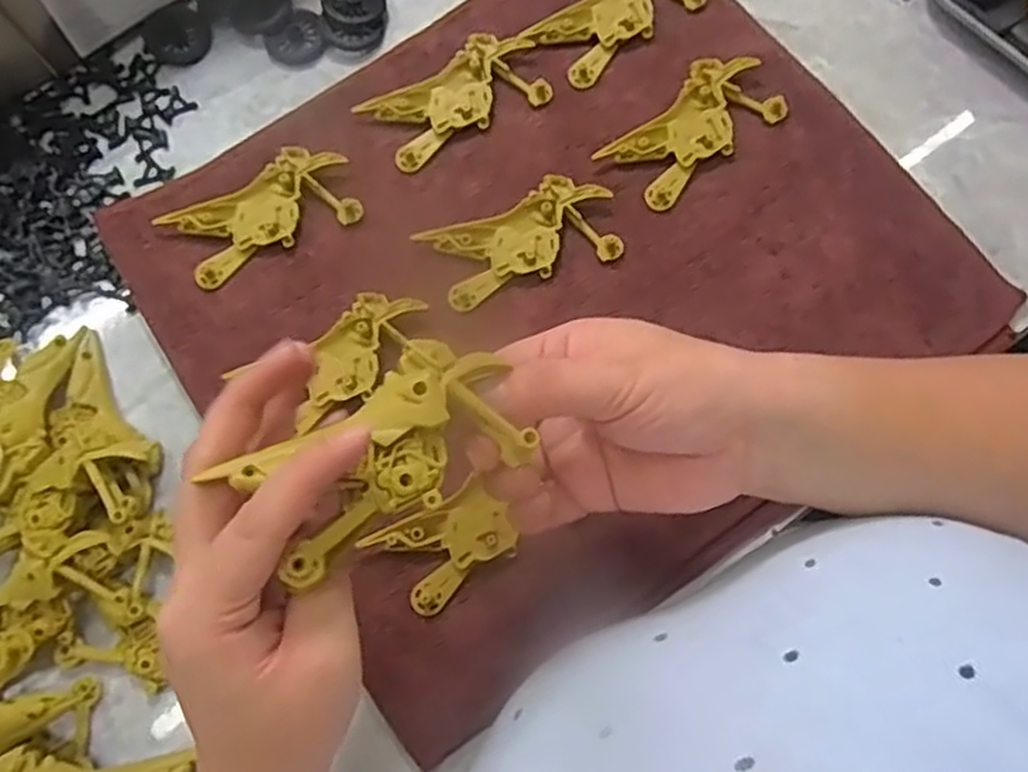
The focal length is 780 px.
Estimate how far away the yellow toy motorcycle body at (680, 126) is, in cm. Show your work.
Opposite edges: (622, 163), (757, 58)
True size ≈ 9.7 cm
Apparent size = sqrt((757 - 622)^2 + (163 - 58)^2) = 171 px
Depth = focal length * true size / apparent size = 780 * 9.7 / 171 = 44.2 cm
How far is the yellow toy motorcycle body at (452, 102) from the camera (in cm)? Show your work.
Opposite edges: (382, 121), (533, 42)
True size ≈ 9.9 cm
Apparent size = sqrt((533 - 382)^2 + (121 - 42)^2) = 170 px
Depth = focal length * true size / apparent size = 780 * 9.9 / 170 = 45.4 cm
